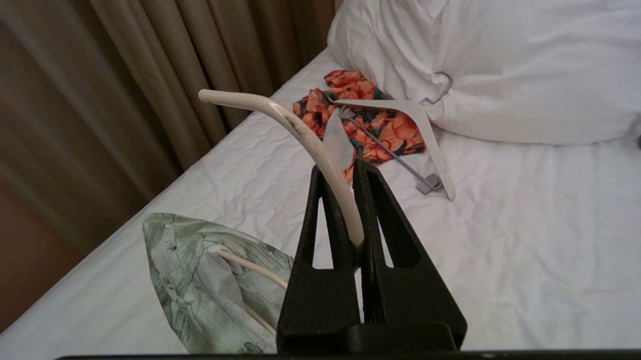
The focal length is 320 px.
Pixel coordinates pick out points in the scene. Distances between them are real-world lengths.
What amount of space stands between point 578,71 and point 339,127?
0.52 m

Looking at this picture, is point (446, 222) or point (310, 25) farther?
point (310, 25)

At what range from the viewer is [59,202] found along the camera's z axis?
1.19 meters

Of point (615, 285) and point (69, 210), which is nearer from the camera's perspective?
point (615, 285)

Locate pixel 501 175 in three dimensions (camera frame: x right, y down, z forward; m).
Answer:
(0.401, -0.014, 0.706)

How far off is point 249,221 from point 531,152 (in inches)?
26.25

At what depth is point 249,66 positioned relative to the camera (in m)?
1.56

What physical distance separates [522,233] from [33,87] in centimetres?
145.4

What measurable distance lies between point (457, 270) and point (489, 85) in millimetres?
414

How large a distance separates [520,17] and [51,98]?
4.586 ft

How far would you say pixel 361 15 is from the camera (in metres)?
0.96

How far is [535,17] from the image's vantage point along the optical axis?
631 millimetres

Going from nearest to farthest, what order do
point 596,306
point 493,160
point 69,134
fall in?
1. point 596,306
2. point 493,160
3. point 69,134

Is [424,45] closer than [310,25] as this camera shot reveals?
Yes

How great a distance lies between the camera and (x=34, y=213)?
112.8cm

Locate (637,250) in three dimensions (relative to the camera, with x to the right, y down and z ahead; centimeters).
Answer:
(54.1, 11.6, 54.0)

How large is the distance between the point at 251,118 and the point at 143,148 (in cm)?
66.8

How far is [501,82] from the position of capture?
0.69 meters

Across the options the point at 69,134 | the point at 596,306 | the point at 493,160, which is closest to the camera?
the point at 596,306

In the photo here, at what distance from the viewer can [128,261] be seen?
2.259 feet

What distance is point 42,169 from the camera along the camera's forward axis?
3.746 ft

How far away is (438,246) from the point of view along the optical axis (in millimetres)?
609

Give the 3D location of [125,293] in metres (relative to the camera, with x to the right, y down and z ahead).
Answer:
(-0.383, 0.219, 0.633)
